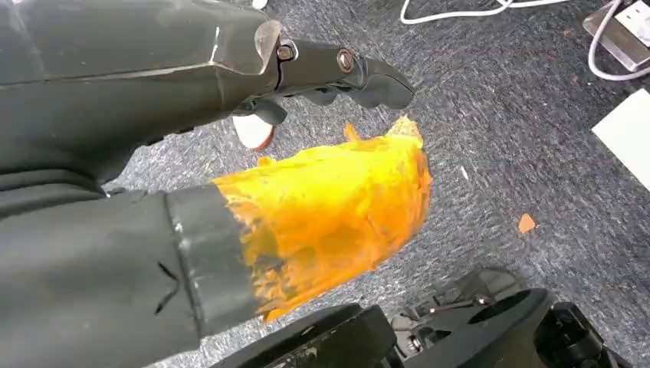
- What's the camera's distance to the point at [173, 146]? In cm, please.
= 95.1
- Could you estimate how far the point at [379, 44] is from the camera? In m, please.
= 0.718
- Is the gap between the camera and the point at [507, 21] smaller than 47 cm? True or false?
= False
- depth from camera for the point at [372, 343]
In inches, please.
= 4.8
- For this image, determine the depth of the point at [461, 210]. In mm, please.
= 614
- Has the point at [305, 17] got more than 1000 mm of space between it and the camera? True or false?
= False
